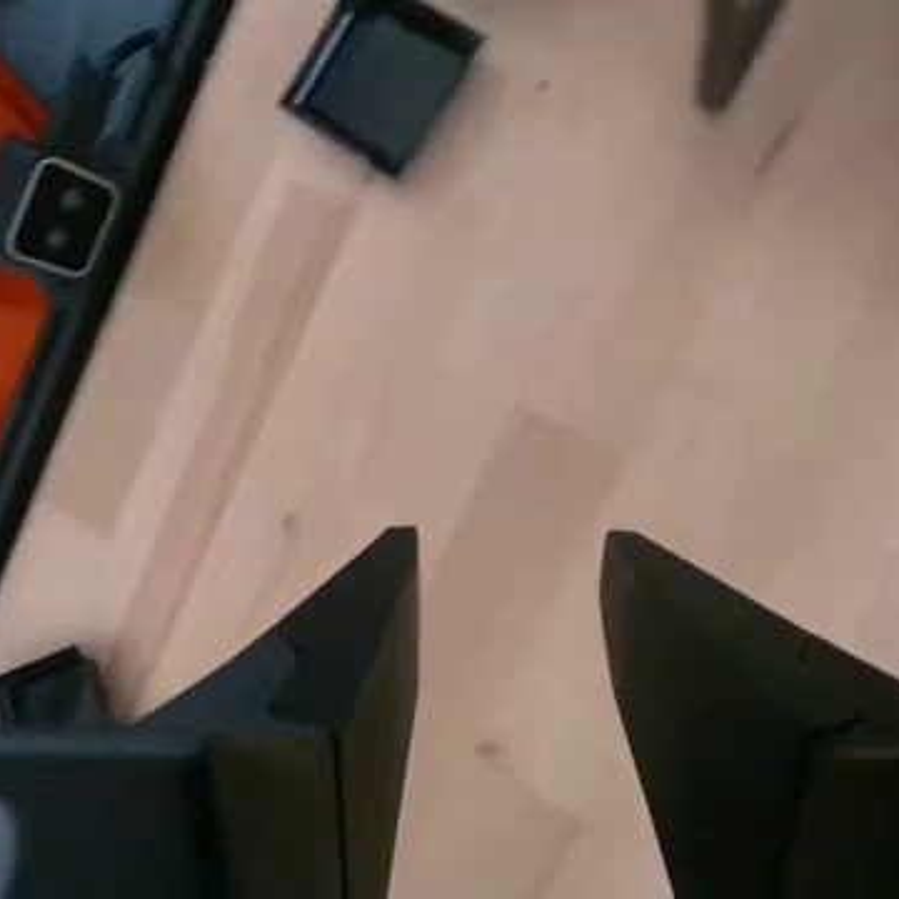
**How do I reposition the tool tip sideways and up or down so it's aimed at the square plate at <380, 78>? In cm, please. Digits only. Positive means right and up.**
-3.0, +7.8

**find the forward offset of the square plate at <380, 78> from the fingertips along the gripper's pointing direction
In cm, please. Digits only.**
25.3

